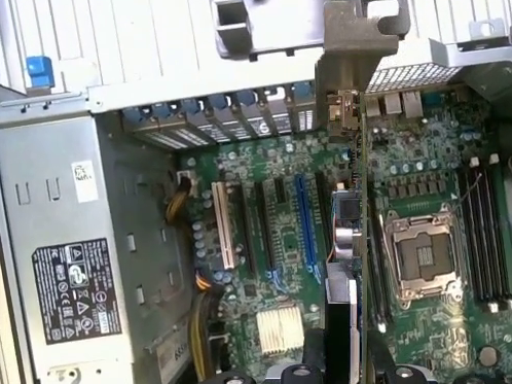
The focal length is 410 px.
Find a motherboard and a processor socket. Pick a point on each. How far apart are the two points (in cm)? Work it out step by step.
Motherboard: at (260, 215), depth ≈ 40.8 cm
Processor socket: at (423, 248), depth ≈ 41.2 cm
Difference in the image plane ≈ 16.7 cm
Depth difference = 41.2 - 40.8 = 0.4 cm
Straight-line distance = sqrt(difference in the image plane^2 + depth difference^2) = sqrt(16.7^2 + 0.4^2) = 16.7 cm
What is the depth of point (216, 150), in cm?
40.6
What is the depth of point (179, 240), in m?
0.386
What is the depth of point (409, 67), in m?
0.273
